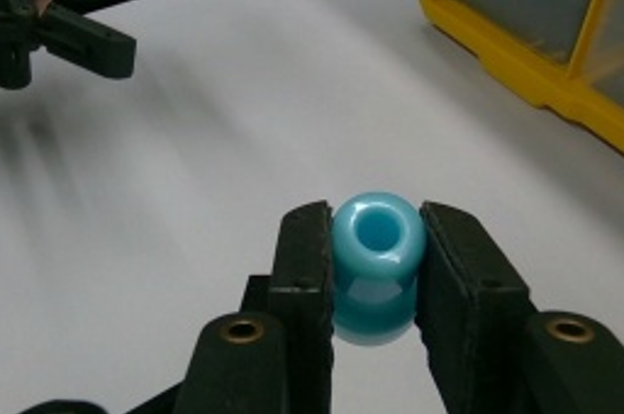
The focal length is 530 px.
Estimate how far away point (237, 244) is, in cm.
28.6
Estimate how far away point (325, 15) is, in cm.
42.6
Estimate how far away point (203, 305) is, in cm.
26.3
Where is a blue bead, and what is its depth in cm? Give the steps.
Pixel: (376, 252)
Edges: (379, 193), (379, 342)
Size in the image = 342 − 193 = 149 px
Physical size ≈ 2.9 cm
Distance = focal length × physical size / size in the image = 530 × 2.9 / 149 = 10.3 cm
